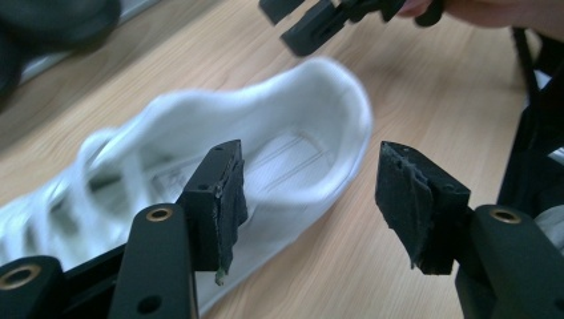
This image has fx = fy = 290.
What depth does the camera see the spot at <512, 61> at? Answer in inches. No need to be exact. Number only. 13
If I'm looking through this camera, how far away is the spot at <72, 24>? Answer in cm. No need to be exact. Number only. 21
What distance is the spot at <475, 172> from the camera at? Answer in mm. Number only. 260
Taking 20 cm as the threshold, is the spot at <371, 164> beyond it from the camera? Yep.
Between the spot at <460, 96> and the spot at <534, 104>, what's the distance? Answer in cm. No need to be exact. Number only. 9
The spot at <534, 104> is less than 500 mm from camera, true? Yep.
